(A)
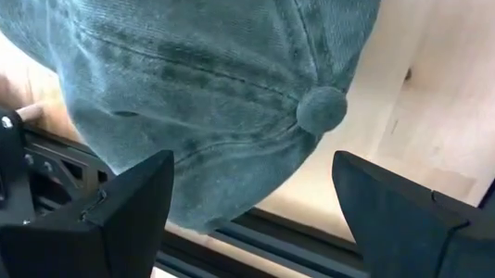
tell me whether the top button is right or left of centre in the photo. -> right
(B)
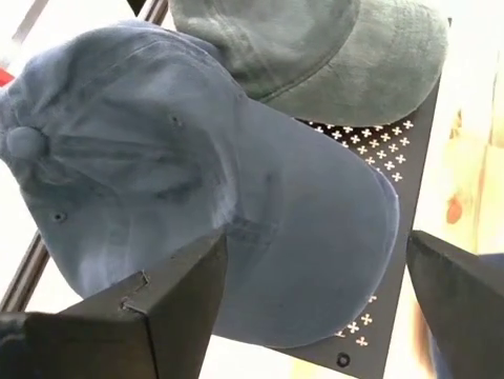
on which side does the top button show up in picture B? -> left
